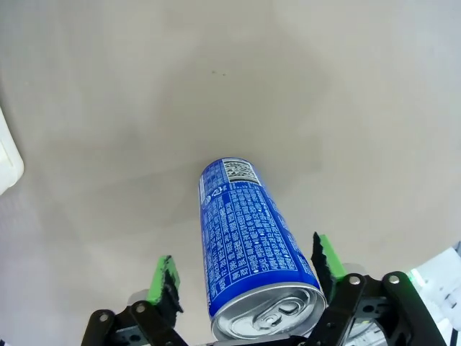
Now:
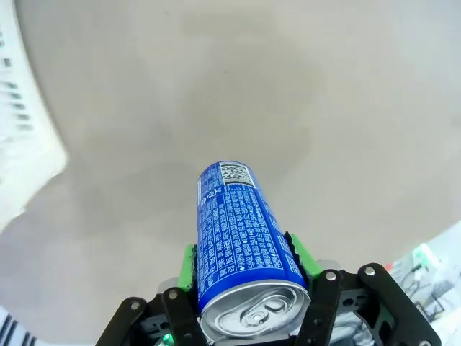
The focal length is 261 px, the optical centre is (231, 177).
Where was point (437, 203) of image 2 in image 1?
[434, 230]
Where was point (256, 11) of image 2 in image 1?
[259, 1]
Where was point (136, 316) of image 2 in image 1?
on the gripper
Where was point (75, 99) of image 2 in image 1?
[32, 100]
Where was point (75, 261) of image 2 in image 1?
[39, 276]
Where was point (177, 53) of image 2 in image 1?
[155, 47]
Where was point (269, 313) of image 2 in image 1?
moved
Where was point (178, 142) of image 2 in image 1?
[150, 158]
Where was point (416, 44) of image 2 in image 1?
[437, 60]
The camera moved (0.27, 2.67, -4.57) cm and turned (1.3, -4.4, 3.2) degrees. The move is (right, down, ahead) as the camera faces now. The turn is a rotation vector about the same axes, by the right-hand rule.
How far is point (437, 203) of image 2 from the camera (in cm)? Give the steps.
Same point in image 1: (434, 230)
Lens distortion: too large to triangulate
Depth by eye ≈ 32.3 cm
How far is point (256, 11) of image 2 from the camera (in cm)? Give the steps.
Same point in image 1: (259, 1)
Lens distortion: too large to triangulate
Depth by eye ≈ 19.8 cm
